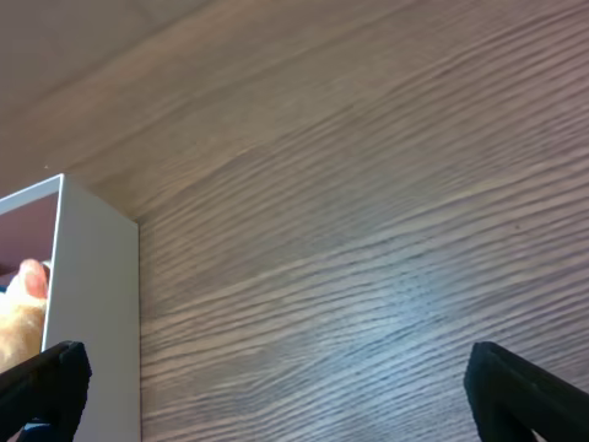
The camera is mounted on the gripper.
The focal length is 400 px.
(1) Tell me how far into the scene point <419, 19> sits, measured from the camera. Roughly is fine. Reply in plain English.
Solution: Looking through the camera, point <419, 19> is about 0.37 m away.
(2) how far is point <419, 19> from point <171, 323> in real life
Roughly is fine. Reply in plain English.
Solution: The direct distance between point <171, 323> and point <419, 19> works out to 0.35 m.
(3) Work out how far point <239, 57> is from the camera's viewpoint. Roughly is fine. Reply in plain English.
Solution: Along the camera's viewing axis, point <239, 57> is 0.43 m out.
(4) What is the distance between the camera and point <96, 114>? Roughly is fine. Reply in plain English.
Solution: As far as I can tell, point <96, 114> is 0.46 m from the camera.
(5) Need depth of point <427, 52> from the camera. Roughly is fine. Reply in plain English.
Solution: Looking through the camera, point <427, 52> is about 0.35 m away.
